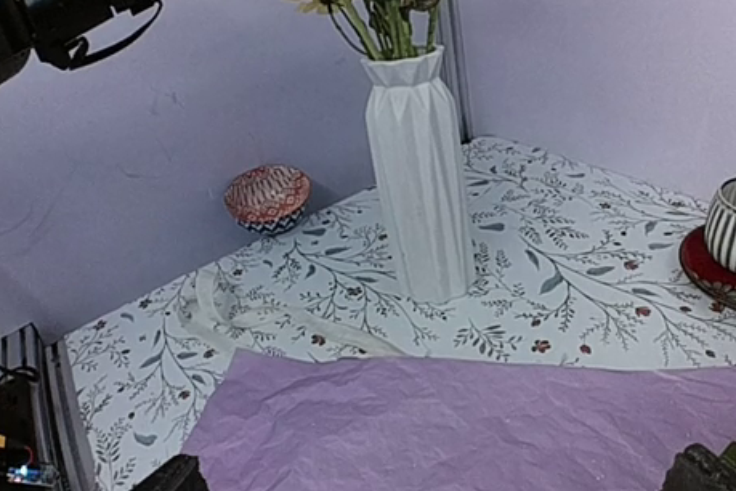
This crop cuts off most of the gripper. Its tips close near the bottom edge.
Query: Is the robot's tool lined up with the white vase at x=412, y=108, allowing 4 cm of error? Answer yes or no.
Result: yes
Query: How much approach distance remains between the fingertips and the white vase at x=412, y=108? No need to be exact.
Result: ~37 cm
